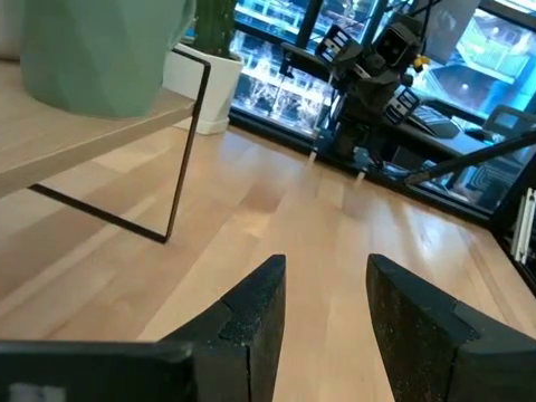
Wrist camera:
The tool-frame vertical offset from the gripper line to the green mug at <93, 48> comes out to 68 millimetres up.
The green mug at <93, 48> lies to the gripper's left.
Depth-wise, along the approach, the green mug at <93, 48> lies in front of the fingers by 109 millimetres.
